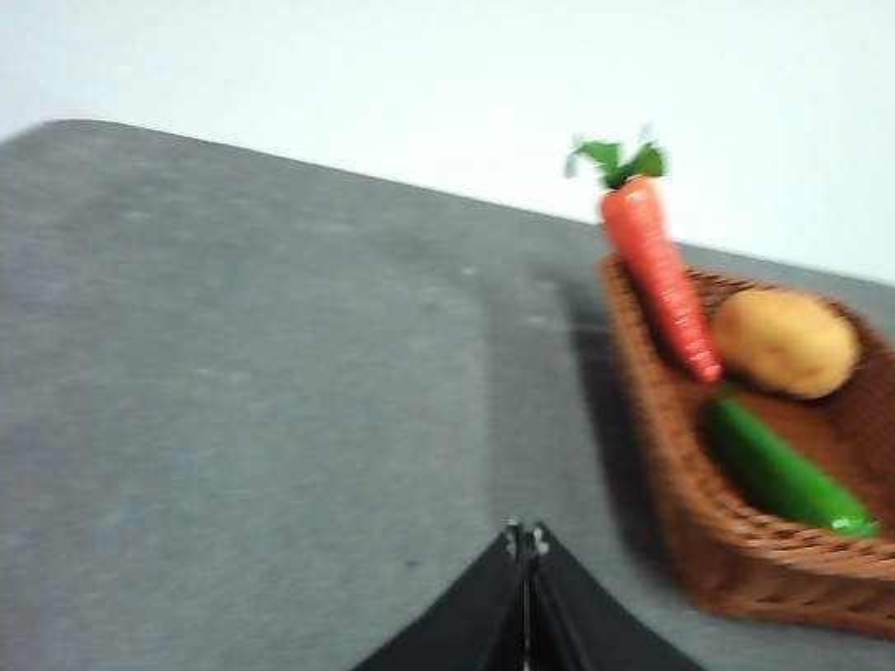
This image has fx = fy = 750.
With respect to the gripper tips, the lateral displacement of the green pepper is 0.120 meters to the right.
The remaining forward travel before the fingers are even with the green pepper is 0.210 meters.
